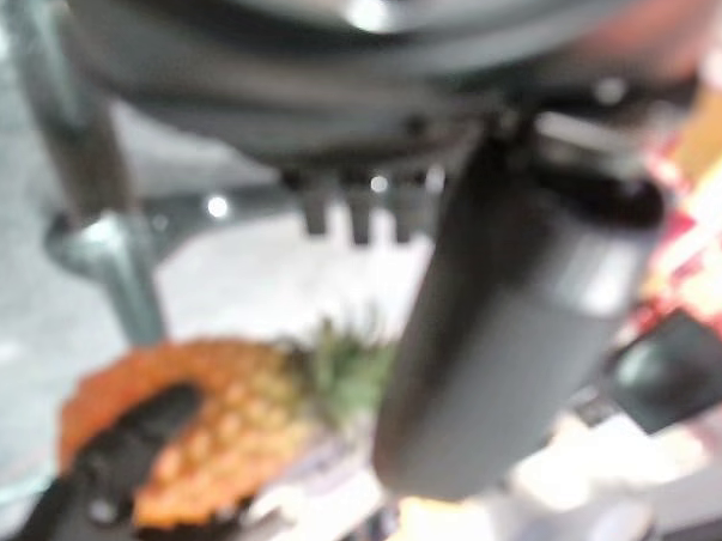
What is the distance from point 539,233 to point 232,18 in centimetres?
4.4

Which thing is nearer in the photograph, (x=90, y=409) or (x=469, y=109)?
(x=469, y=109)

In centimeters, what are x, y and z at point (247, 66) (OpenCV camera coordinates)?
(-1.3, -2.4, 4.5)

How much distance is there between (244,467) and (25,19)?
19.7cm

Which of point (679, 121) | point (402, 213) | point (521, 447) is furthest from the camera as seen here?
point (402, 213)

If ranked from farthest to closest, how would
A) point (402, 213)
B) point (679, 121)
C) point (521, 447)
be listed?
1. point (402, 213)
2. point (521, 447)
3. point (679, 121)

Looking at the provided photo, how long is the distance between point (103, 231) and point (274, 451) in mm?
166

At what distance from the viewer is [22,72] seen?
15.3 cm

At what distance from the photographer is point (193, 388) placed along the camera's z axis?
16.1cm

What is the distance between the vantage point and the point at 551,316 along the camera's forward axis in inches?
2.03

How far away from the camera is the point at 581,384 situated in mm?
63

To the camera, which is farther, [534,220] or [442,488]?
[442,488]

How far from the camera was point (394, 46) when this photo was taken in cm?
4.1

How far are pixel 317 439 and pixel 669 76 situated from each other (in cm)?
19.6

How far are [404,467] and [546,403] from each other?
1.54 inches

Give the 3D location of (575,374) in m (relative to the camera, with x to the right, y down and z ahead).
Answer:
(0.036, 0.017, 0.059)

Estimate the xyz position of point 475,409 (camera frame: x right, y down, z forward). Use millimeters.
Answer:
(21, 26, 66)

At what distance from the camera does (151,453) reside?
0.142 m

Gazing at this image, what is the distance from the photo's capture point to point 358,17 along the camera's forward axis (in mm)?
39

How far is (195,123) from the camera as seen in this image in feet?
0.197

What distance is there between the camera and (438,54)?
0.137ft

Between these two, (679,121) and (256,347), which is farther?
(256,347)

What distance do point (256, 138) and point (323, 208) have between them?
0.294 feet
